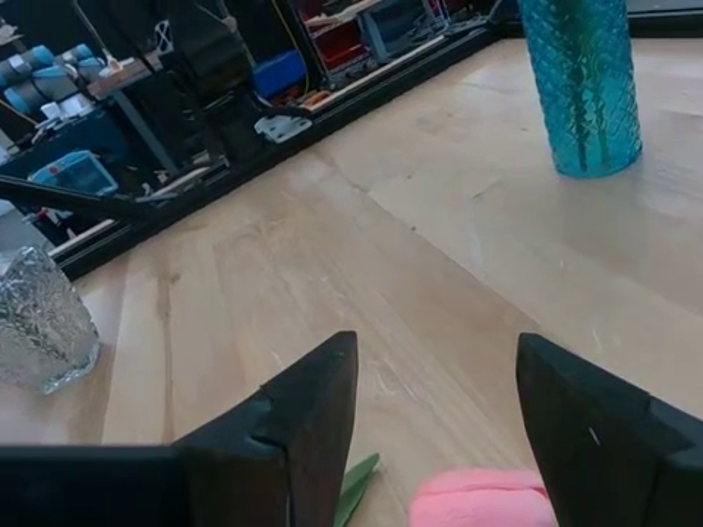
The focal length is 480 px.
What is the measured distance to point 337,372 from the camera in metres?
0.081

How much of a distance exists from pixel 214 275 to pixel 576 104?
30.4 centimetres

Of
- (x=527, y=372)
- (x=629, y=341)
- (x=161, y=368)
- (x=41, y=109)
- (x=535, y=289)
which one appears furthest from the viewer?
(x=41, y=109)

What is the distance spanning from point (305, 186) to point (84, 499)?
460 millimetres

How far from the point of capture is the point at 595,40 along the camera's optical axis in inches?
9.38

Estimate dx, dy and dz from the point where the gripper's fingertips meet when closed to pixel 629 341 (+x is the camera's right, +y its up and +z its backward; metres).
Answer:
(0.094, -0.013, -0.077)

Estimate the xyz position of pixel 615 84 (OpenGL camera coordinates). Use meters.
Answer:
(0.148, 0.101, -0.251)

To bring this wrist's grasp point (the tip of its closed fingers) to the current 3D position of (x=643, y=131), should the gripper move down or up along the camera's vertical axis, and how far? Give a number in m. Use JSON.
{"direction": "up", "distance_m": 0.108}

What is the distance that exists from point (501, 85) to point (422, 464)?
0.411 metres

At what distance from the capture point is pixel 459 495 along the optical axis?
0.461 feet

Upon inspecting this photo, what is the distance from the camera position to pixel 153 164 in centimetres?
240.0

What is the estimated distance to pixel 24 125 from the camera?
217.3 cm

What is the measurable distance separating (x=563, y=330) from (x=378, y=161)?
11.28 inches

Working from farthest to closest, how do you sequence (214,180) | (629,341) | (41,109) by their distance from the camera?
1. (41,109)
2. (214,180)
3. (629,341)

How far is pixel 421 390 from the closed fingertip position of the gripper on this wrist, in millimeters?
116

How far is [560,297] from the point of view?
221 millimetres

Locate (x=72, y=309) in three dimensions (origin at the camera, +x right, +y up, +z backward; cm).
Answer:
(-20.7, -3.5, -37.1)

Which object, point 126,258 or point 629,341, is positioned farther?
point 126,258

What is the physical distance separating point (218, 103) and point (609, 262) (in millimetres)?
461

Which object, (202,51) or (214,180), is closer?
(202,51)

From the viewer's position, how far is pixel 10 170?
2.054 m

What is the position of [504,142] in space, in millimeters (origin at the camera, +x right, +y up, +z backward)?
(124, 98, -373)

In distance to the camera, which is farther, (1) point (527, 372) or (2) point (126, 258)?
(2) point (126, 258)

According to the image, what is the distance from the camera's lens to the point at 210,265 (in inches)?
16.98

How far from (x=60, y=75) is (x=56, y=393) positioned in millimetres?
2198

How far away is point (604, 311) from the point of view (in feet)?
0.666

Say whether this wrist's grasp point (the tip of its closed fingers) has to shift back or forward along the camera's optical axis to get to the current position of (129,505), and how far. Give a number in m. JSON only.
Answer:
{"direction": "back", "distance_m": 0.071}
